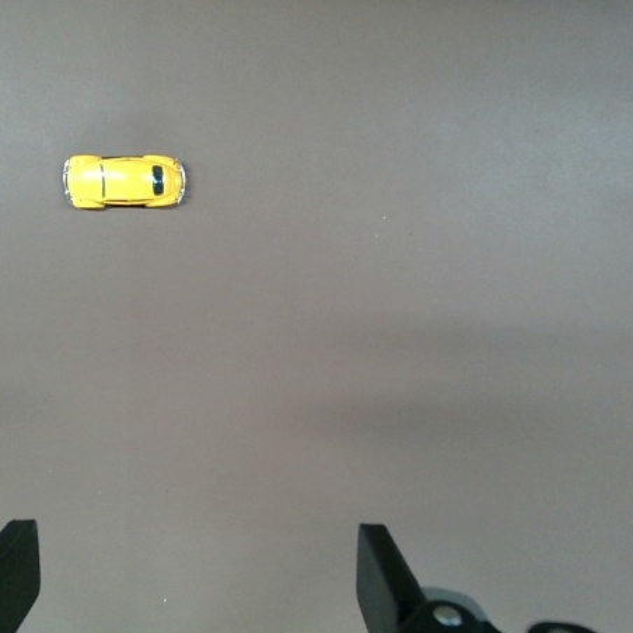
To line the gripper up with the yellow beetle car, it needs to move 7 cm left.
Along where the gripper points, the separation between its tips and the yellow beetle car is 34 cm.
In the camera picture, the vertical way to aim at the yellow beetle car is up.
